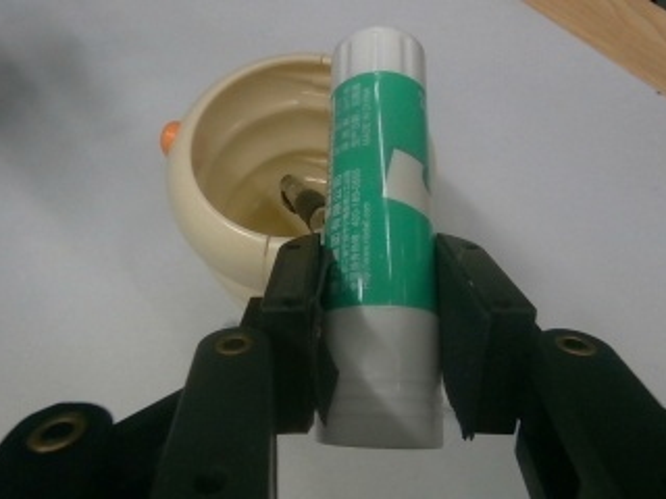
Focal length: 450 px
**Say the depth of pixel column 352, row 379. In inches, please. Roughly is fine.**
3 inches

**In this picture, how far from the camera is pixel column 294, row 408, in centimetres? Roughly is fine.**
8 centimetres

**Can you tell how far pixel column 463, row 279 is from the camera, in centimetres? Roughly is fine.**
8 centimetres

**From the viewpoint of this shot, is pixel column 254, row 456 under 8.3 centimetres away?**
Yes

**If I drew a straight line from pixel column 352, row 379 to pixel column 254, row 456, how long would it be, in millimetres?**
36 millimetres

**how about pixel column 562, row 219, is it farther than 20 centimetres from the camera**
Yes

